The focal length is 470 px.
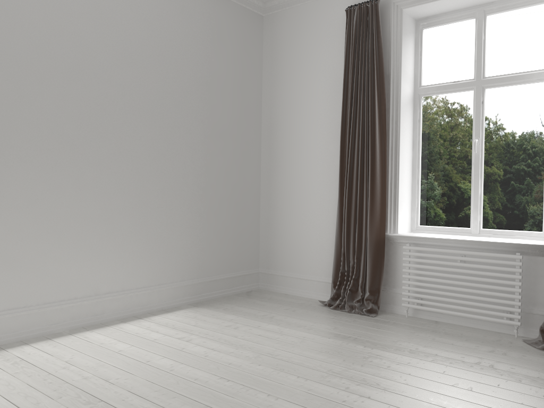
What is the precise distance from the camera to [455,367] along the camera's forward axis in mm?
2750

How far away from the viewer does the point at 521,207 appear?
376 centimetres

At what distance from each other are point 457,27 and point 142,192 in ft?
9.94

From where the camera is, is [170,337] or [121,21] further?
[121,21]

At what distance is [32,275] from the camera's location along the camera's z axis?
3182 millimetres

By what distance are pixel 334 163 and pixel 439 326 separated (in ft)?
5.57

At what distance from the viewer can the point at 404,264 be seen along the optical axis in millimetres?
3884

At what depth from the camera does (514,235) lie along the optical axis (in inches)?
149

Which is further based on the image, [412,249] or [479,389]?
[412,249]

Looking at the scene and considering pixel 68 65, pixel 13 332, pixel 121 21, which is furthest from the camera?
pixel 121 21

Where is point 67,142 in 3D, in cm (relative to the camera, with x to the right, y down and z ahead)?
(-145, -44, 335)

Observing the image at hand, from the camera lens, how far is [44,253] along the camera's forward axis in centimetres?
324

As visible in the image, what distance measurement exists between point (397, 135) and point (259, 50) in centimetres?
181

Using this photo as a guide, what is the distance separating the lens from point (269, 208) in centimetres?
493

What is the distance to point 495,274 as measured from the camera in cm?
345

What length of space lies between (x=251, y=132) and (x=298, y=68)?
792 millimetres

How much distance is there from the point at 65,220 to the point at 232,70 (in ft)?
7.27

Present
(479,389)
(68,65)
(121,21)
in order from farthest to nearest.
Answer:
(121,21) > (68,65) > (479,389)

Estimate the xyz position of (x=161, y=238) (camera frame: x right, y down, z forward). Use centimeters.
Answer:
(-94, 29, 402)

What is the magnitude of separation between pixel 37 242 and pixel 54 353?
78 centimetres

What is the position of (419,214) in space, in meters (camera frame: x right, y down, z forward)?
(1.34, 0.10, 4.28)

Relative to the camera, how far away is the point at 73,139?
3388 millimetres

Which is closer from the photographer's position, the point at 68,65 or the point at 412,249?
the point at 68,65
